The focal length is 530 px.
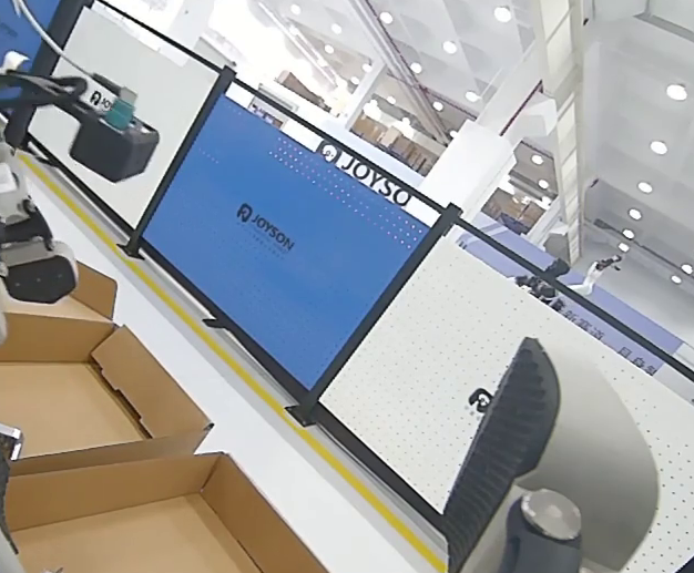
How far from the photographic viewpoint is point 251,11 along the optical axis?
225.86 inches

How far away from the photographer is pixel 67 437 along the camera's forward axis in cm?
50.9

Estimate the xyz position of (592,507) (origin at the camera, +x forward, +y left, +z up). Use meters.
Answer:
(0.084, -0.037, -0.034)

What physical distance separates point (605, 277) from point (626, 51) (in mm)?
2510

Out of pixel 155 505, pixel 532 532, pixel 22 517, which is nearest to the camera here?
pixel 532 532

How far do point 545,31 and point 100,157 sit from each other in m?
3.94

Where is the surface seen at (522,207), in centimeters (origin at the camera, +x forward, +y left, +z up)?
(605.3, -181.7, 78.3)

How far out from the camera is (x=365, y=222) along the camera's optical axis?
109.8cm

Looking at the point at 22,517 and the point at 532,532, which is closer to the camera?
the point at 532,532

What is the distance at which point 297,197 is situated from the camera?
1.15 m

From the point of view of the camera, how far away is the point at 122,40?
1.42 meters

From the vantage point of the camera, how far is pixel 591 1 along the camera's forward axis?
153.05 inches

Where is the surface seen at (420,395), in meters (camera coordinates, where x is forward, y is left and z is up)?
(0.997, -0.126, -0.208)

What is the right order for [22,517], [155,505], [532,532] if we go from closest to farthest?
[532,532] → [22,517] → [155,505]

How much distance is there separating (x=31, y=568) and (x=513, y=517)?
1.422 feet

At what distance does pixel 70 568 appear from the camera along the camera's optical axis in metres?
0.39

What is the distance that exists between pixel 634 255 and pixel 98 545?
6.60 m

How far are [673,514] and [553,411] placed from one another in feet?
2.96

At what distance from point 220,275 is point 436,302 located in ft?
1.57

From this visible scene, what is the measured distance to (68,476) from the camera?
41.4 cm

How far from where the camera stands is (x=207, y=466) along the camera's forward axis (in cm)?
56.4
